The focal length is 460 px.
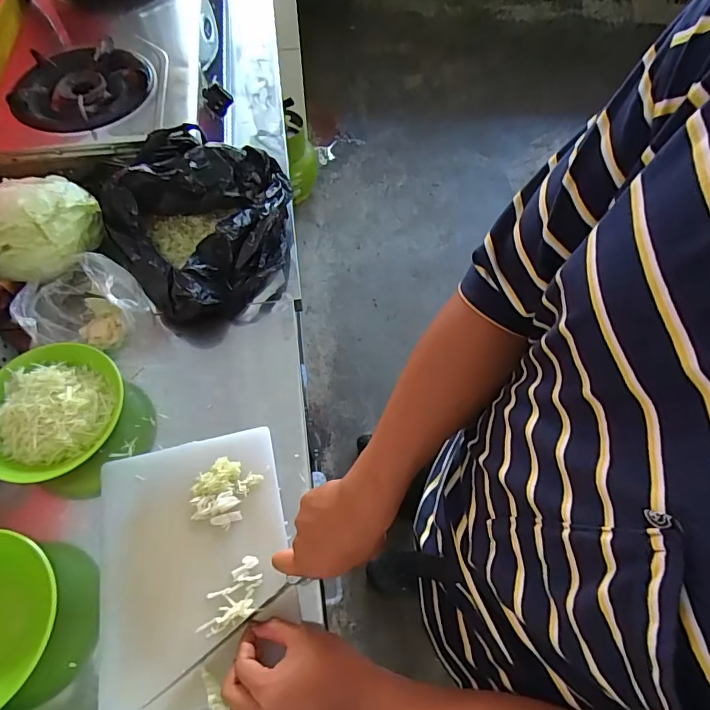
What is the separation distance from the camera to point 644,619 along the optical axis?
0.202 m

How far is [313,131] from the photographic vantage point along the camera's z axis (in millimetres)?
1910

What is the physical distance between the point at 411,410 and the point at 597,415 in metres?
0.175

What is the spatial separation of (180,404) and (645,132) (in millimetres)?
559

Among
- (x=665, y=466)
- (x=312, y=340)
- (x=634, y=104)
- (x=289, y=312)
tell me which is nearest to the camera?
(x=665, y=466)

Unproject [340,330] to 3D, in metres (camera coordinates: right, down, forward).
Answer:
(-0.050, -0.083, 1.533)

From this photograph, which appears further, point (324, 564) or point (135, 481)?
point (135, 481)

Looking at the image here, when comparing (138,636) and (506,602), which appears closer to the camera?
(506,602)

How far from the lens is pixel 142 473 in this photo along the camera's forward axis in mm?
559

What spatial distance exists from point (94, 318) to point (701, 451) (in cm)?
70.3

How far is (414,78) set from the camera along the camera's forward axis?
2.099 m

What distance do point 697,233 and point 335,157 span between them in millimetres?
1886

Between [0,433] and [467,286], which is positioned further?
[0,433]

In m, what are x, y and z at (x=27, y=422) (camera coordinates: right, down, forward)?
(-0.379, 0.079, 0.530)

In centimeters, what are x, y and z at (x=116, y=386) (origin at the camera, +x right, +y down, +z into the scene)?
(-29.8, 3.9, 57.1)

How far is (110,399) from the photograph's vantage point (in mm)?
564

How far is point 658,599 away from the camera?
19.7cm

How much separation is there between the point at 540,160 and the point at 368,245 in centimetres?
91.9

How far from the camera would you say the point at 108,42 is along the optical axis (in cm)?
75.3

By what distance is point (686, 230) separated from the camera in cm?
20.4

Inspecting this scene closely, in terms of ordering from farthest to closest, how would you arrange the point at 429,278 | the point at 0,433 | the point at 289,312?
the point at 429,278
the point at 289,312
the point at 0,433

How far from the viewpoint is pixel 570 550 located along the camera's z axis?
25.6 centimetres

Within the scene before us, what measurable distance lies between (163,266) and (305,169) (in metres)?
1.145
